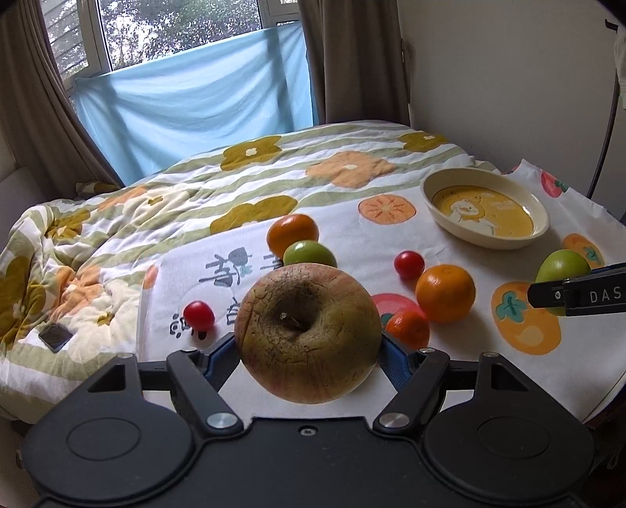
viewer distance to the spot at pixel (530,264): 0.292 meters.
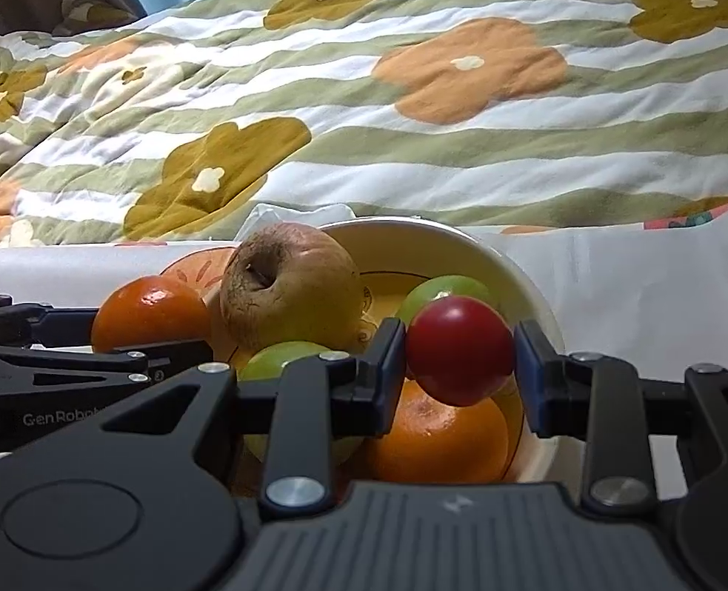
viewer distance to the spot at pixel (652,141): 0.570 meters.
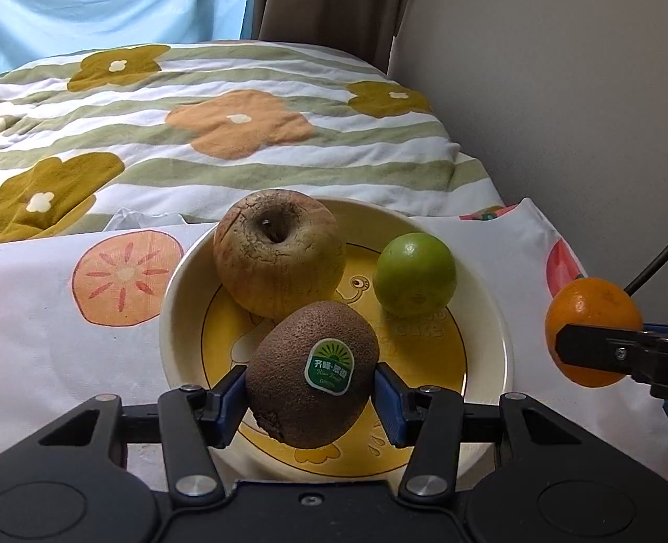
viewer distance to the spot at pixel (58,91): 0.751 meters.
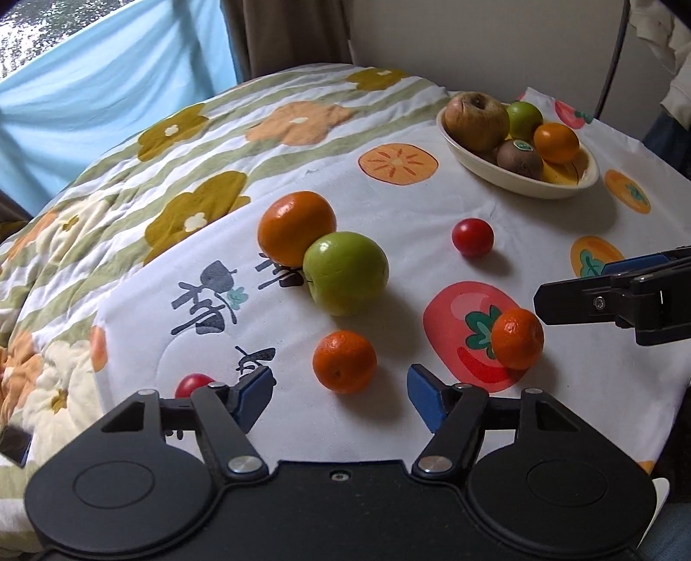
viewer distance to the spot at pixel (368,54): 1.163 meters.
